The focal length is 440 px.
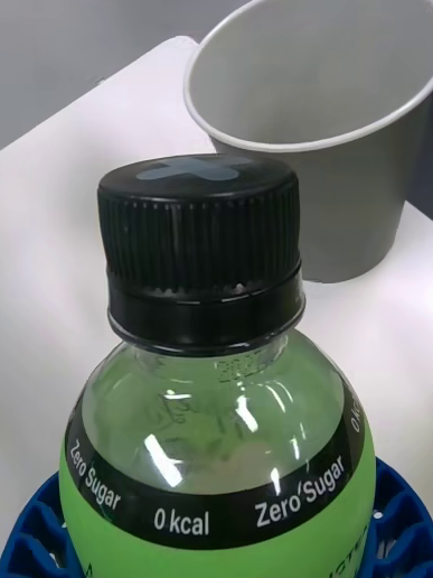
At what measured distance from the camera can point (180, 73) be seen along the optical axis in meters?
0.784

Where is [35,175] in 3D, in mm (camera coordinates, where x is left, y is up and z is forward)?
(309, 193, 757)

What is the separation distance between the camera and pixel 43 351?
1.846ft

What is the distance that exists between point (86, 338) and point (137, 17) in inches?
59.02

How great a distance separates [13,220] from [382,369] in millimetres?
595

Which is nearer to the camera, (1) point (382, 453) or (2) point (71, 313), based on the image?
(1) point (382, 453)

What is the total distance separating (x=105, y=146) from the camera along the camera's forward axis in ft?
2.438

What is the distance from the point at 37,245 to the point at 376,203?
0.499m

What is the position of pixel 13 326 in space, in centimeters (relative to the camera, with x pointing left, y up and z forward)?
(27.4, -5.1, 59.6)

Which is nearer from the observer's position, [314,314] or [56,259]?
[314,314]

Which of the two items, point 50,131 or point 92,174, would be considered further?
point 50,131

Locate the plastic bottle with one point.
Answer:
(213, 478)

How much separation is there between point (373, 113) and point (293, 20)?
0.121 meters

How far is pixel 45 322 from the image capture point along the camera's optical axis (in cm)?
58.7

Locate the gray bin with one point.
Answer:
[331, 132]

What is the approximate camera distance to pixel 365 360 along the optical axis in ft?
1.462

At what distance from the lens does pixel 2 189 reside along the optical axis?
762 mm

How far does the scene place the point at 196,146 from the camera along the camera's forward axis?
679 mm

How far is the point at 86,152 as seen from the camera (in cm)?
74.8
